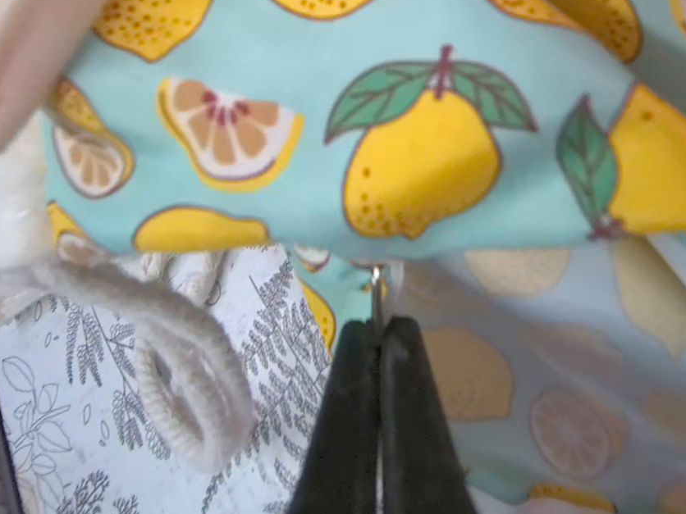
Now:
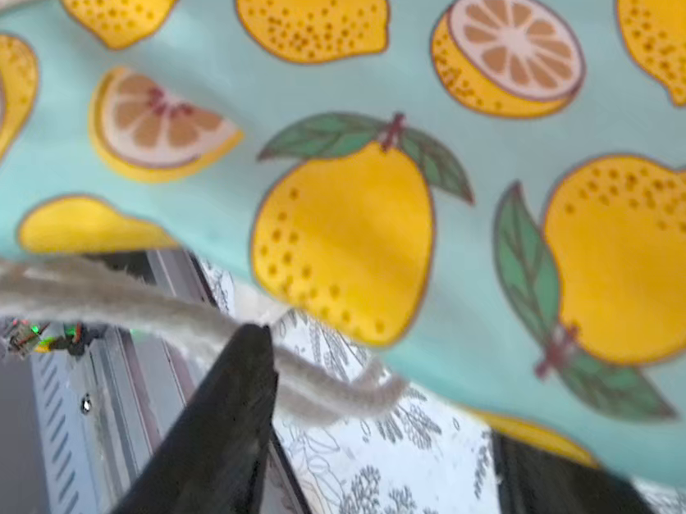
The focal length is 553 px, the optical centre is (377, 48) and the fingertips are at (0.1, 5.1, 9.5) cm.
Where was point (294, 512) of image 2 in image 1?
[6, 509]
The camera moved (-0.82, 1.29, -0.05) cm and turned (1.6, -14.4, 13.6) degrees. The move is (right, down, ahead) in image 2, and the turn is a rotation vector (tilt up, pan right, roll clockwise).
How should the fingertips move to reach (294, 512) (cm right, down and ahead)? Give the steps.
Match in image 1: (6, 509)
Lens distortion: small, but non-square pixels can throw off triangulation
Depth by eye ≈ 20.7 cm
Right of the camera ≈ -3.1 cm
Down from the camera ≈ 16.3 cm
Offset = (right, down, depth) - fingertips = (-3.1, 16.3, 20.7) - (0.1, 5.1, 9.5) = (-3.2, 11.2, 11.2) cm
Is that point where the fingertips would close? no
